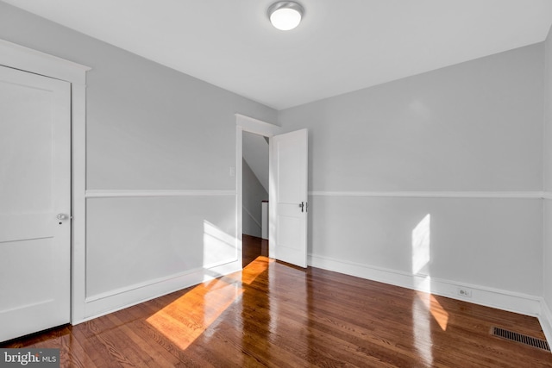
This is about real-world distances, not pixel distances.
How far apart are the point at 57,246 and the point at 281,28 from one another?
8.49 ft

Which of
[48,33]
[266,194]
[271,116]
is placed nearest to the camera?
[48,33]

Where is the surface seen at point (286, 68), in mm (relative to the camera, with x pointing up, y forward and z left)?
(1324, 2998, -124)

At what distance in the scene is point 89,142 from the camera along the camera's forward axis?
2377 mm

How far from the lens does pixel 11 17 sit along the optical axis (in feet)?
6.57

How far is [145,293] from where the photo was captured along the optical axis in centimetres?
274

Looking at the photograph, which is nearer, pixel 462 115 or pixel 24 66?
pixel 24 66

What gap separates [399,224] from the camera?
3238 mm

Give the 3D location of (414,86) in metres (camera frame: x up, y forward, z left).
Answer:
(1.17, 3.15, -1.67)

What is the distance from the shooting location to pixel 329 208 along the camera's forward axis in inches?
153

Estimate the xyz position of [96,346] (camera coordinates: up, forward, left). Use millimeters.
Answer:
(-1216, 1952, 1341)

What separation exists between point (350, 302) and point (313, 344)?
36.1 inches

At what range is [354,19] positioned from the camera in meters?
2.12

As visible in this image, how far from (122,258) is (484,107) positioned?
3.97m

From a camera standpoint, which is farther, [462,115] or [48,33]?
[462,115]

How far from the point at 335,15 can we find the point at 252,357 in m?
2.64

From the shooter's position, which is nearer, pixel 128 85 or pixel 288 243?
pixel 128 85

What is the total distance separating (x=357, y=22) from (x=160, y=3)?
5.10 ft

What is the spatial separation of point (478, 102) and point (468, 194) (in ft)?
3.16

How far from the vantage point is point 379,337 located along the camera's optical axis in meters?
2.09

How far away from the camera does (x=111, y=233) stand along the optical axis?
251cm

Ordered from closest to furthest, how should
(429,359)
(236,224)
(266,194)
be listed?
(429,359), (236,224), (266,194)

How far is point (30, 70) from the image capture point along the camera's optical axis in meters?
2.08
